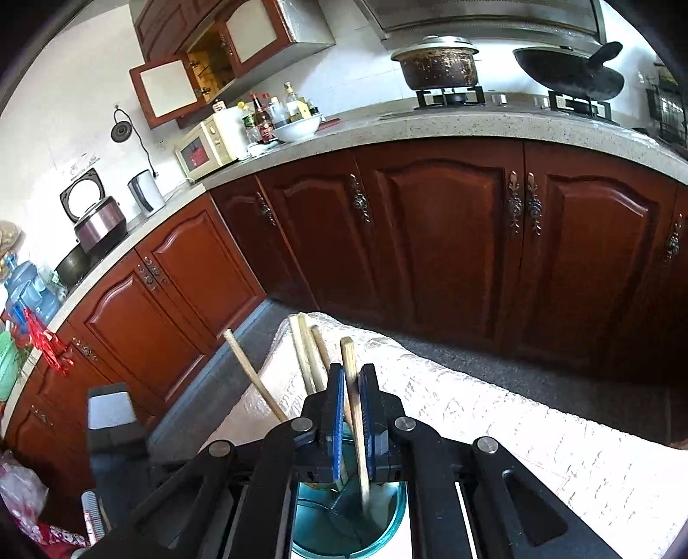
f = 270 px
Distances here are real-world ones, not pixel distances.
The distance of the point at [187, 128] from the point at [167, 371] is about one hundred forty-eight centimetres.
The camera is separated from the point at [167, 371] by one hundred centimetres.
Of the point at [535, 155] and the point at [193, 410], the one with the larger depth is the point at [193, 410].
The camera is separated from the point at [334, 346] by thirty-seven centimetres.
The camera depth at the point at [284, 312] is one hundred forty centimetres.
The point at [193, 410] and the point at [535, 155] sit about one hundred fifty-seven centimetres from each other.
